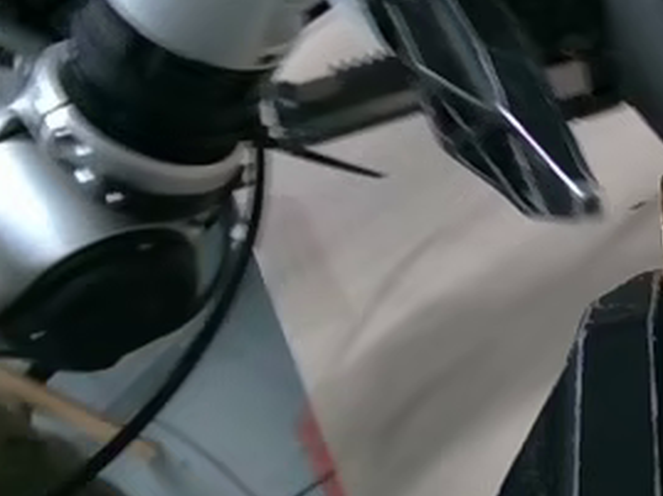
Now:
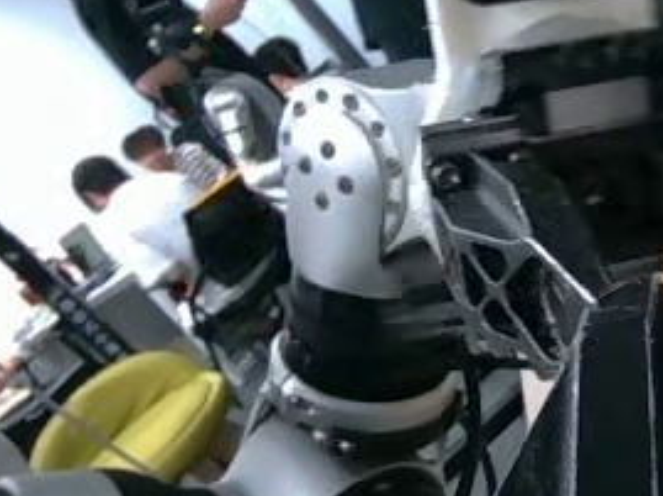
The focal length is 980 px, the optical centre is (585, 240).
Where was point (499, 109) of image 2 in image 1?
moved
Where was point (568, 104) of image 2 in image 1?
moved
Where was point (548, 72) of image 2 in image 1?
moved
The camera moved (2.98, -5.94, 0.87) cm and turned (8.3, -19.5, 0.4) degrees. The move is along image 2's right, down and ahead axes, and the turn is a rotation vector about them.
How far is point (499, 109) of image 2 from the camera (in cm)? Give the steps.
In image 1: it moved, so can't triangulate
Estimated depth ≈ 18.9 cm
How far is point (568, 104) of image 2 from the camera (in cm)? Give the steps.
In image 1: it moved, so can't triangulate
Estimated depth ≈ 18.5 cm
